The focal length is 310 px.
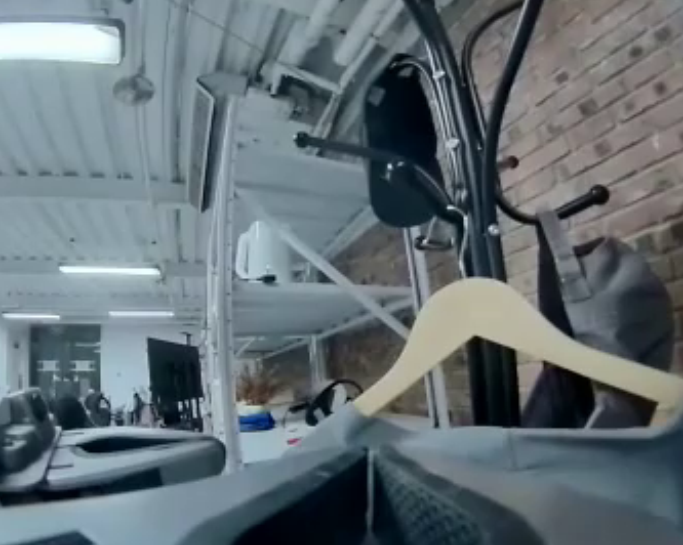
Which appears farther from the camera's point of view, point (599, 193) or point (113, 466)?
point (599, 193)

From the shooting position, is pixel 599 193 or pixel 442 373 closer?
pixel 599 193

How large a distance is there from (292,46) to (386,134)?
1.16m

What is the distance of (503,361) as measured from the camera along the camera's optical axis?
255 millimetres

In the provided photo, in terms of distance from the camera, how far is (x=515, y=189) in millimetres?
744

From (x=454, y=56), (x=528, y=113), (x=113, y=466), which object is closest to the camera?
(x=113, y=466)

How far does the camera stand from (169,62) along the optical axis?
1470 millimetres

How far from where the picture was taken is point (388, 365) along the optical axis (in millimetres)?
1263

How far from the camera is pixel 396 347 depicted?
1218mm

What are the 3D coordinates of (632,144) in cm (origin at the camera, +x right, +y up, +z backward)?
(60.9, 28.4, -47.2)

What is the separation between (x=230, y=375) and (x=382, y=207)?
1.629 feet

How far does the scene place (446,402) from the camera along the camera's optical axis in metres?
0.83

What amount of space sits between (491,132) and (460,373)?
78.7 cm

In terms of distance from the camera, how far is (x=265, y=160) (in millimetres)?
899

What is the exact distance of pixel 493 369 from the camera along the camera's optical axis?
0.26 m

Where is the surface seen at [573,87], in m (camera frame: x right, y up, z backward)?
(0.561, 0.472, -0.585)

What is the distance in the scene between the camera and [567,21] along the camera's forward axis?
0.57m

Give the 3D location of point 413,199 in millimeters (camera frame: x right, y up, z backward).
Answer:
(96, 100, -409)

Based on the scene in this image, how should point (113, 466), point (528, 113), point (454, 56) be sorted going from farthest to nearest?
point (528, 113) → point (454, 56) → point (113, 466)

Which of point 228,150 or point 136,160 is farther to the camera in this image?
point 136,160

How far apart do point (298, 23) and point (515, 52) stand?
4.763ft

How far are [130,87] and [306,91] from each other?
0.92 meters

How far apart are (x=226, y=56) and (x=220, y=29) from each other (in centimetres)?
17.7
